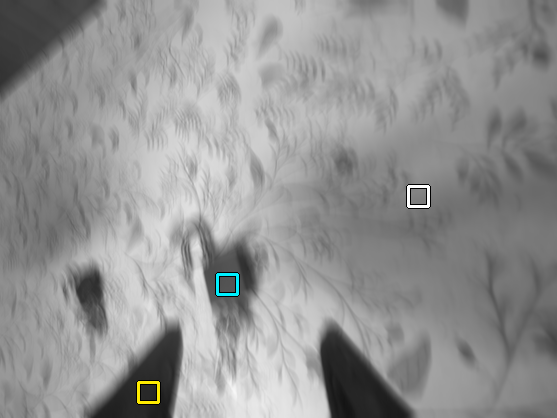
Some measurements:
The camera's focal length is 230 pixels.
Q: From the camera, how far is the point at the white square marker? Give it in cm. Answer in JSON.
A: {"result_cm": 15.0}
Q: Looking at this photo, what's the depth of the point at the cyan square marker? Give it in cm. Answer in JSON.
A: {"result_cm": 17.2}
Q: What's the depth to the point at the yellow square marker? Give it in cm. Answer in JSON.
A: {"result_cm": 6.1}
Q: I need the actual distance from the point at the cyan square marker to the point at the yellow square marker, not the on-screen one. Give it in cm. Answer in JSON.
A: {"result_cm": 11.1}
